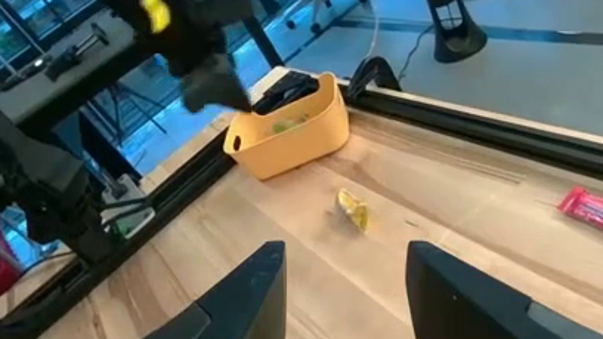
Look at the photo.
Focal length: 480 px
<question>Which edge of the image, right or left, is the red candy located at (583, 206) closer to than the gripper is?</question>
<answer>right</answer>
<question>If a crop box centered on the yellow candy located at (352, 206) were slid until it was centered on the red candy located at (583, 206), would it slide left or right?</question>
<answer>right</answer>
